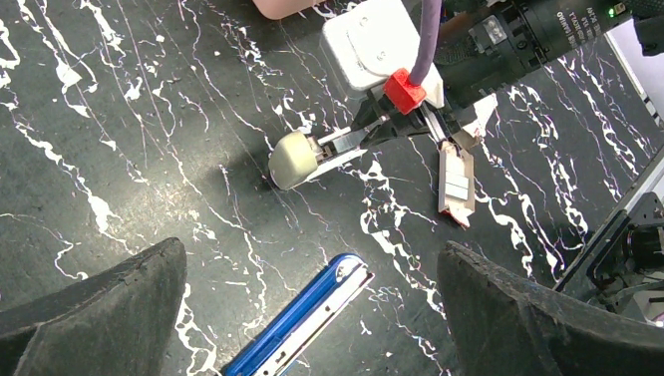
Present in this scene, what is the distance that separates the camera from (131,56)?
1.148ft

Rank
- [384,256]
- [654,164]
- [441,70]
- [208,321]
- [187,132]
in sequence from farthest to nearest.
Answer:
[654,164]
[384,256]
[187,132]
[208,321]
[441,70]

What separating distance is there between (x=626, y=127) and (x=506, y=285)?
2.258ft

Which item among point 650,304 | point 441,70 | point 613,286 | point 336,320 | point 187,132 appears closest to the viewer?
point 441,70

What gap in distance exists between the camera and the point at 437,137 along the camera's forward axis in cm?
27.0

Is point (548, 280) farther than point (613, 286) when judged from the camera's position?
No

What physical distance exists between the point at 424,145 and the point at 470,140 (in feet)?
0.171

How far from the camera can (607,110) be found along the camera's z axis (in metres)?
0.636

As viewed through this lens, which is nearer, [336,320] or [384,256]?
[336,320]

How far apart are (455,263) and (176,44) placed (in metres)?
0.328

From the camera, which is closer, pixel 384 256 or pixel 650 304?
pixel 384 256

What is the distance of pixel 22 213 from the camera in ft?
0.964

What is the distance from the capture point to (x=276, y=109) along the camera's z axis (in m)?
0.400

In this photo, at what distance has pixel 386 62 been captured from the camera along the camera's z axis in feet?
0.718

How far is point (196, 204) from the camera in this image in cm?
34.9

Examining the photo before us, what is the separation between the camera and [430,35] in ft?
0.565

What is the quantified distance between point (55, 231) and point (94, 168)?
5.4 cm

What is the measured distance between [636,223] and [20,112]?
2.309 ft

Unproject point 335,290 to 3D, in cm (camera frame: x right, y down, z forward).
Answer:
(0.3, 8.6, 35.8)

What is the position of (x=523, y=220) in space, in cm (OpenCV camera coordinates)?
(22.6, 3.9, 51.4)

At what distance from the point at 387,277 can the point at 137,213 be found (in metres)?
0.232

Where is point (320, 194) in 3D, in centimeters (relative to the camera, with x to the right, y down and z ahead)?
(-1.1, 0.7, 40.2)

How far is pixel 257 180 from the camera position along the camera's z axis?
0.377m
